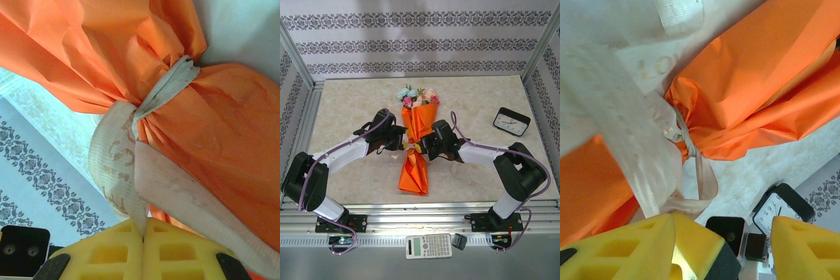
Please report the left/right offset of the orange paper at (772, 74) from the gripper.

2.9 cm to the right

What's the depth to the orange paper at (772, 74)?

~13.7 cm

